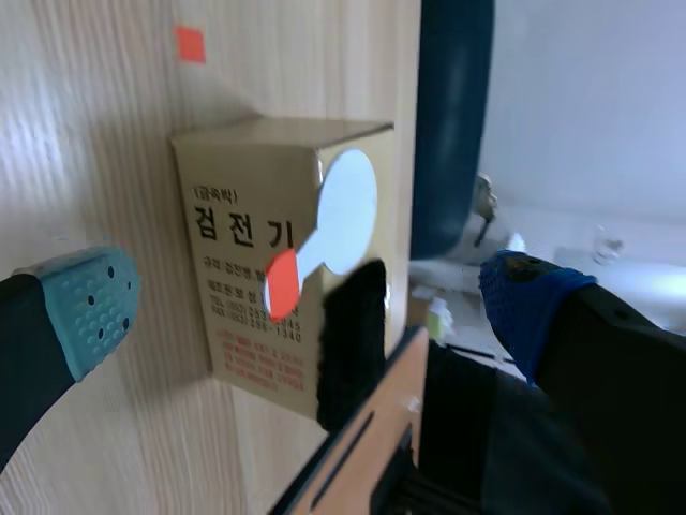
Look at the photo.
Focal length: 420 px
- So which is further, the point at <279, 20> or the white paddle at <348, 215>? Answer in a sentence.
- Checking the point at <279, 20> against the white paddle at <348, 215>, the farther from the camera turns out to be the point at <279, 20>.
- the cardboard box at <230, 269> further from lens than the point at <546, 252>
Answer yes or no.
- no
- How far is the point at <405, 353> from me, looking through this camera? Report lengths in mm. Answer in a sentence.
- From the viewpoint of this photo, the point at <405, 353> is 737mm away.
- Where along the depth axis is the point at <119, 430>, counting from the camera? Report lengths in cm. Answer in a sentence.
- From where the picture was taken, the point at <119, 430> is about 24.9cm away.
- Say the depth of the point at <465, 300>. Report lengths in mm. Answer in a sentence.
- The point at <465, 300> lies at roughly 2439mm from the camera.
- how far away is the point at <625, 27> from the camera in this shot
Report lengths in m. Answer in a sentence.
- Measured from the camera, the point at <625, 27> is 1.236m away.
